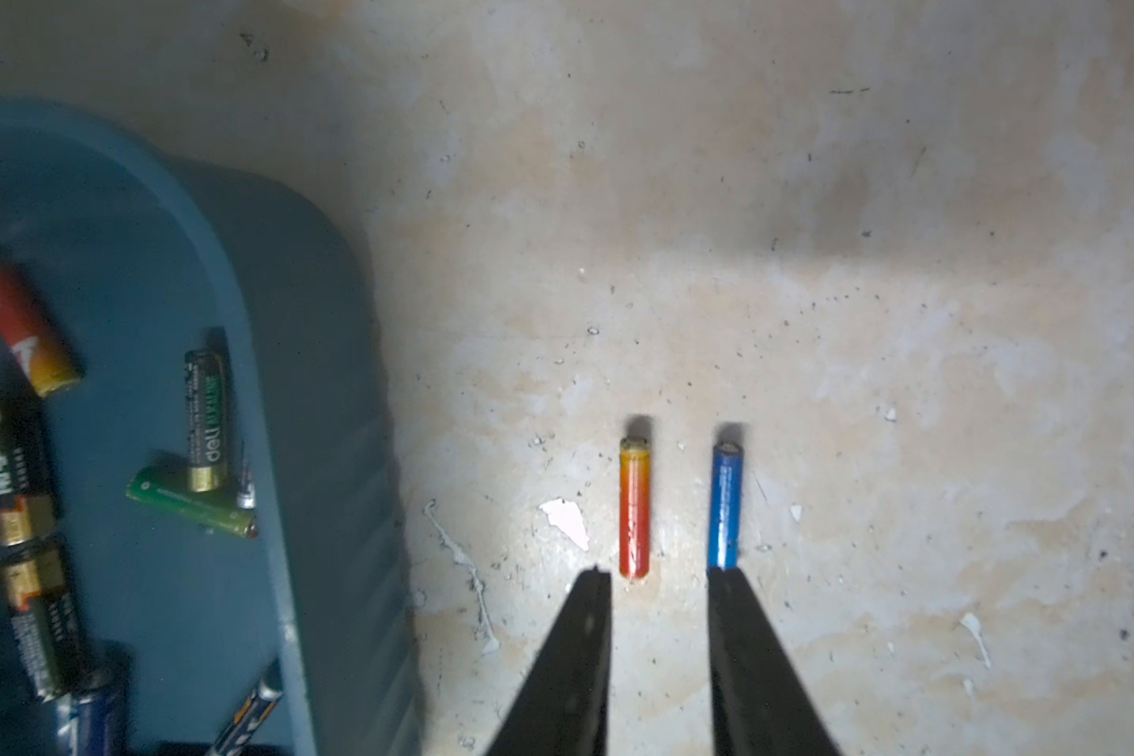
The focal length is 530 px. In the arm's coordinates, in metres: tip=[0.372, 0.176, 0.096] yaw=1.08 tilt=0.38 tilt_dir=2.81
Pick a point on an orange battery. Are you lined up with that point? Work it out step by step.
Orange battery: at (633, 447)
Going straight down, the gripper lands at: (651, 445)
Error right in the picture ≈ -0.007 m
Error up in the picture ≈ 0.000 m
Picture right, in the arm's axes = (cos(yaw), sin(yaw)) = (cos(1.08), sin(1.08)) = (0.471, 0.882)
Picture up, in the arm's axes = (-sin(yaw), cos(yaw)) = (-0.882, 0.471)
Move = error right × picture right + error up × picture up = -0.007 × (0.471, 0.882) + 0.000 × (-0.882, 0.471) = (-0.003, -0.006) m
New position = tip + move = (0.372, 0.176) + (-0.003, -0.006) = (0.369, 0.170) m
Length of the move = √((-0.003)² + (-0.006)²) = 0.007 m
Lined up (within 0.02 m)? 0.007 < 0.02, so yes
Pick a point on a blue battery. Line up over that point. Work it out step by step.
Blue battery: at (727, 454)
Going straight down, the gripper lands at: (651, 445)
Error right in the picture ≈ 0.024 m
Error up in the picture ≈ -0.001 m
Picture right, in the arm's axes = (cos(yaw), sin(yaw)) = (cos(1.08), sin(1.08)) = (0.471, 0.882)
Picture up, in the arm's axes = (-sin(yaw), cos(yaw)) = (-0.882, 0.471)
Move = error right × picture right + error up × picture up = 0.024 × (0.471, 0.882) + (-0.001) × (-0.882, 0.471) = (0.012, 0.021) m
New position = tip + move = (0.372, 0.176) + (0.012, 0.021) = (0.384, 0.197) m
Length of the move = √(0.012² + 0.021²) = 0.024 m
Already lined up (within 0.02 m)? 0.024 ≥ 0.02, so no
